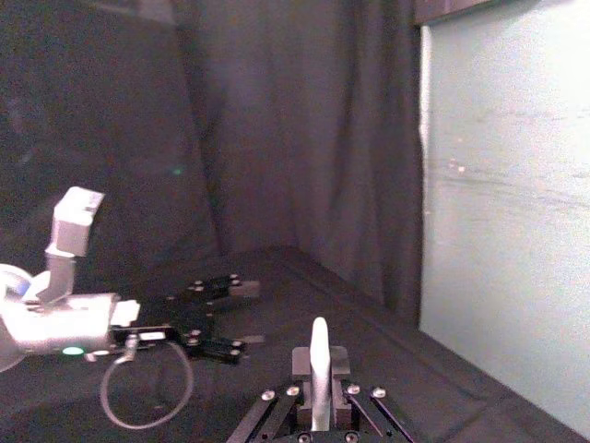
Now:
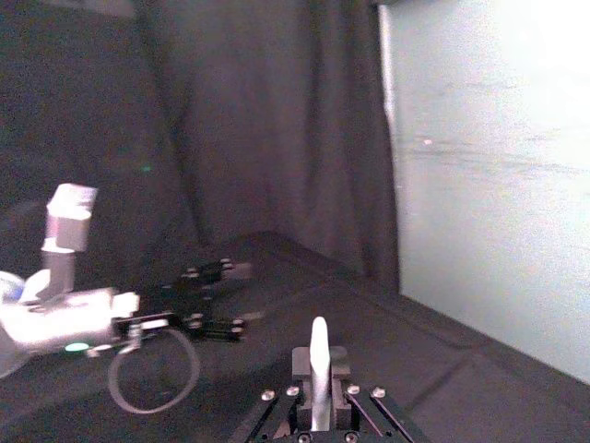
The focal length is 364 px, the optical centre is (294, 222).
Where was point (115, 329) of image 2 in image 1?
[112, 338]
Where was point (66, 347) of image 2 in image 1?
[63, 350]
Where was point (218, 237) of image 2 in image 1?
[237, 247]
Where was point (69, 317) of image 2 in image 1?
[67, 320]
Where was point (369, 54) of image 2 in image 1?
[406, 75]
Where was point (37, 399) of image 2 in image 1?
[34, 396]
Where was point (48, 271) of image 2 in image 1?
[49, 273]
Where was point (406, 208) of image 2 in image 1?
[432, 235]
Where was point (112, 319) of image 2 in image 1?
[110, 327]
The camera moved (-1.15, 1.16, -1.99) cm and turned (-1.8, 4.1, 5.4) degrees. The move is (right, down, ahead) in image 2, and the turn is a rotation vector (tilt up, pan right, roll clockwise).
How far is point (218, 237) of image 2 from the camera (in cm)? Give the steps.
In image 1: (237, 247)
Lens distortion: small
Without the rotation = (237, 247) rotated by (1.8, -4.1, -5.4) degrees = (212, 242)
Shift in x = 212 − 218 = -6 px, too small to triangulate
Depth ≈ 88.2 cm
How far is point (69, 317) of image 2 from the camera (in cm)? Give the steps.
In image 1: (67, 320)
Lens distortion: small
Without the rotation = (67, 320) rotated by (1.8, -4.1, -5.4) degrees = (42, 335)
Shift in x = 42 − 69 = -27 px
Pixels from centre = 42 − 294 = -252 px
Depth = (focal length × move right − pixels from centre × move ahead) / shift = (364 × (-1.15) − (-252) × (-1.99)) / (-27) = (-418.6 − 501.48) / (-27) = -920.08 / (-27) = 34.1 cm
